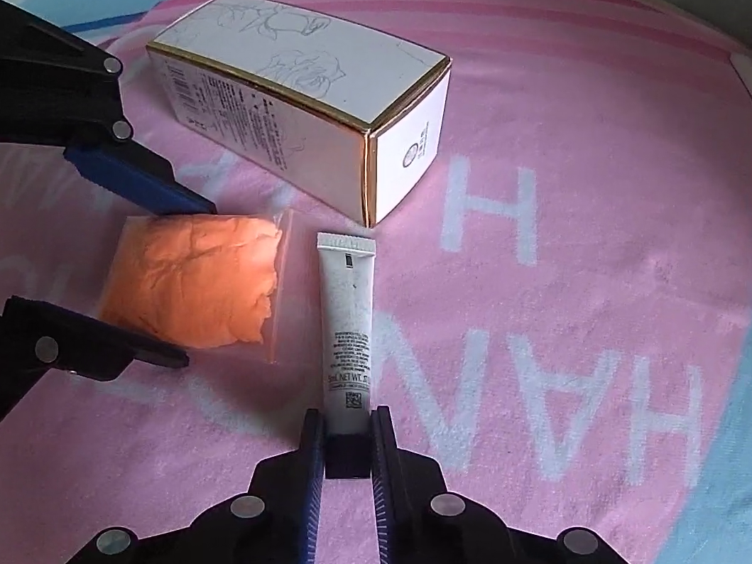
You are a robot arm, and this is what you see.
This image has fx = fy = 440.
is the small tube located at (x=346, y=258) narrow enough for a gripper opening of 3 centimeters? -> Yes.
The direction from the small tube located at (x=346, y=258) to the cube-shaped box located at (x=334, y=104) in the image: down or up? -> Up.
